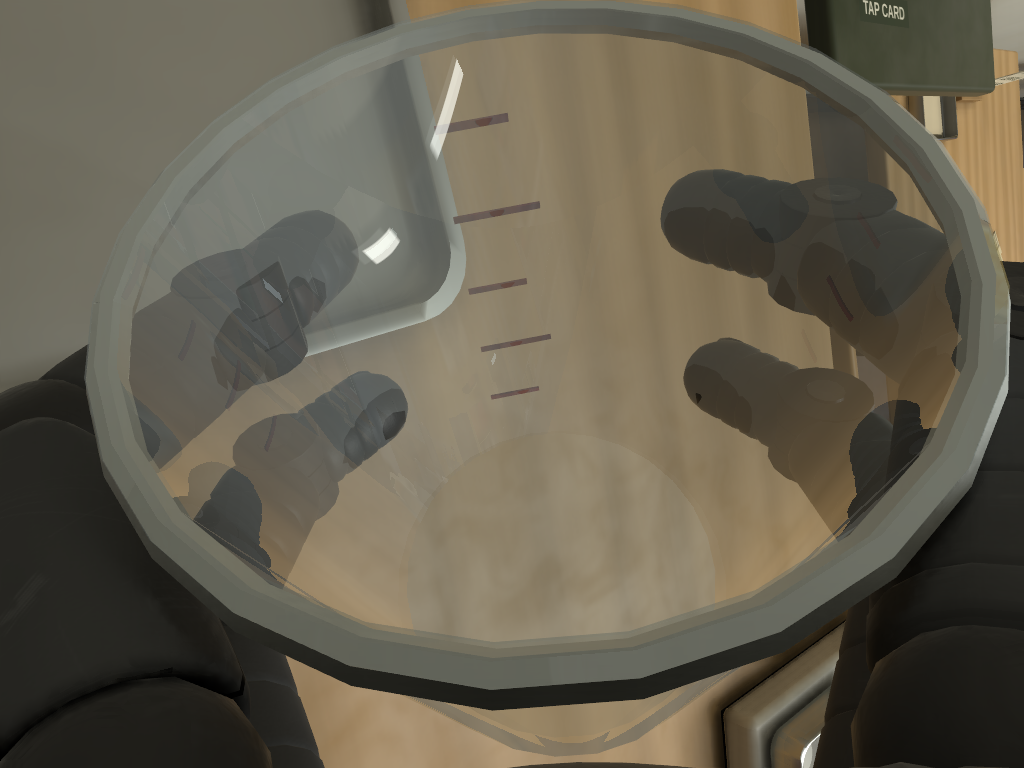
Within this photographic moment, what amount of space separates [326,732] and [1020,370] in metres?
0.248

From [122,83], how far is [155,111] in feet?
0.034

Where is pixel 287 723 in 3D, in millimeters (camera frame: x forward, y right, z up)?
(85, -28, -43)

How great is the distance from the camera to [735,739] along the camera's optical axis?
372 millimetres

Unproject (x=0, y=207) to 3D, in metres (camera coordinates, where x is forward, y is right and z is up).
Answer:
(0.181, -0.136, 0.047)

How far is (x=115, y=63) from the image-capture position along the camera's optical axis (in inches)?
7.70

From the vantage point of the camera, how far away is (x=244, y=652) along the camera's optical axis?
0.091 m

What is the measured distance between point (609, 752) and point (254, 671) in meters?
0.292

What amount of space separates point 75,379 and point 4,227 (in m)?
0.137

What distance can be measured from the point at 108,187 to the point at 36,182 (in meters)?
0.017

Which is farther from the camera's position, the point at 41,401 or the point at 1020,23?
the point at 1020,23

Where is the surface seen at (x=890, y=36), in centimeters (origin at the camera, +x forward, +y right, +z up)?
(64.3, 36.0, 33.0)

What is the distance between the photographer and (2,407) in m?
0.076

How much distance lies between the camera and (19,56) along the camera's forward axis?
0.182 m

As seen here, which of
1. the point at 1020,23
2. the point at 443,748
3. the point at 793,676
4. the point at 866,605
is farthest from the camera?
the point at 1020,23

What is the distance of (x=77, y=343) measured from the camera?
0.630 feet

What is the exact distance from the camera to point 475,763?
0.283 m

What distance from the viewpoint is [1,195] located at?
181 millimetres

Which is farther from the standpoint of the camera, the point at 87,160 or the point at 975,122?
the point at 975,122

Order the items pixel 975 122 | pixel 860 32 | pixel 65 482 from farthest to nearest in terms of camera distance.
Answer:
pixel 975 122 > pixel 860 32 > pixel 65 482

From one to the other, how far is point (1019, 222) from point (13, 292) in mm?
1856

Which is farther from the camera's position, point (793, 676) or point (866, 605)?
point (793, 676)

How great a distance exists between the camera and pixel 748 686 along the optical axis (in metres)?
0.400
